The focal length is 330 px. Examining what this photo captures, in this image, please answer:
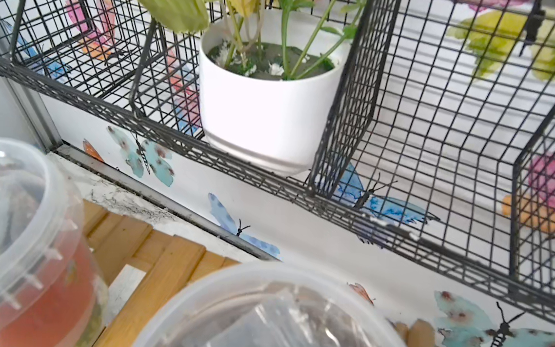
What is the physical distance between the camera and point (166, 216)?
0.528 meters

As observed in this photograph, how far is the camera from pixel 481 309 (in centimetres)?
36.0

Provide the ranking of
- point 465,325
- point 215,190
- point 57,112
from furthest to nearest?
point 57,112 > point 215,190 > point 465,325

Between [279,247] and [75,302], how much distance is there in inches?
14.53

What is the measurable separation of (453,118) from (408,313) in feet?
0.805

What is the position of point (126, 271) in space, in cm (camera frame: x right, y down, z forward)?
(-7.5, 4.5, 15.6)

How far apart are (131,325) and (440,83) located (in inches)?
10.41

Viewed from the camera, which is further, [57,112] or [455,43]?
[57,112]

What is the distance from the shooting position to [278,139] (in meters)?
0.182

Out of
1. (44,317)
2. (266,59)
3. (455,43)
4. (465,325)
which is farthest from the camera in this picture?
(465,325)

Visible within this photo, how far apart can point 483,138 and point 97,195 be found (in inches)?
21.77

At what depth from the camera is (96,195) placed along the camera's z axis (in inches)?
21.62

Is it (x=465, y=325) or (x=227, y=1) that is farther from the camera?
(x=465, y=325)

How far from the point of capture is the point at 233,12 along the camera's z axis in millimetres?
180

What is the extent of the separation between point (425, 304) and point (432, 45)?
0.282 metres

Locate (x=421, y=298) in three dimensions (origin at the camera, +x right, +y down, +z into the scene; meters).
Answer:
(0.172, 0.140, 0.391)

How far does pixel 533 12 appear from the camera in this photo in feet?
0.707

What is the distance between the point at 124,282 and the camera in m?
0.152

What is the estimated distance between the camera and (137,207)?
0.537 metres

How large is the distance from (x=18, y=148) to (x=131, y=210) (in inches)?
17.95

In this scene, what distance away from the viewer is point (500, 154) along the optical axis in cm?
27.3

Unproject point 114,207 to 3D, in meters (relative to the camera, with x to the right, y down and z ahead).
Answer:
(-0.273, 0.054, 0.533)

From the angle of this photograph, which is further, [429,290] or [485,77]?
[429,290]
